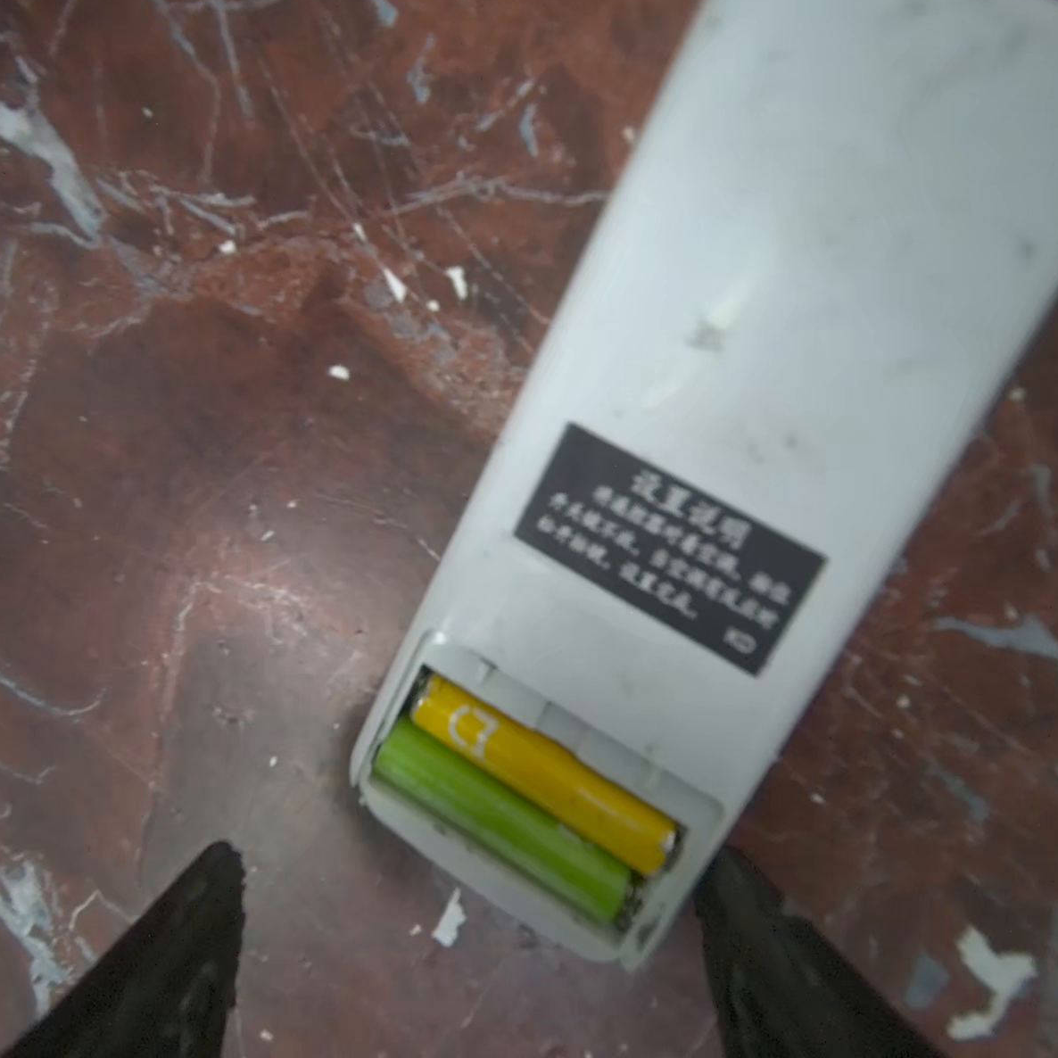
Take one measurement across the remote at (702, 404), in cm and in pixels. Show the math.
Physical size ~ 5.2 cm
Opposite edges: (554, 318), (915, 528)
Size in the image = sqrt((915 - 554)**2 + (528 - 318)**2) = 418 px
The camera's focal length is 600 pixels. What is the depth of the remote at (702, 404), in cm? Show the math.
Depth = focal length * physical size / size in the image = 600 * 5.2 / 418 = 7.5 cm
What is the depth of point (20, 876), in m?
0.14
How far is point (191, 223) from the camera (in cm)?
11.3
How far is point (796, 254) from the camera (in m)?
0.08
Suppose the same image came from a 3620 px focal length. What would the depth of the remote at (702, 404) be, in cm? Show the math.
Depth = focal length * physical size / size in the image = 3620 * 5.2 / 418 = 45.0 cm
